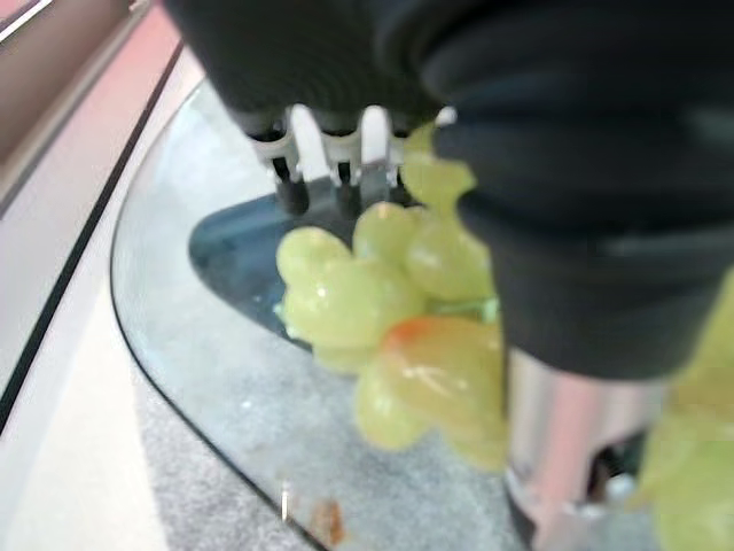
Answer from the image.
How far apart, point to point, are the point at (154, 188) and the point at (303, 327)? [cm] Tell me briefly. Roughly 30.8 centimeters.
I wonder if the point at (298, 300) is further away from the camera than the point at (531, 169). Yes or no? Yes.
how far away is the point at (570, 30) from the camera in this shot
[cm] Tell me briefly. 4.4 centimeters.
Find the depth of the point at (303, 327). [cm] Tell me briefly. 13.0 centimeters from the camera.
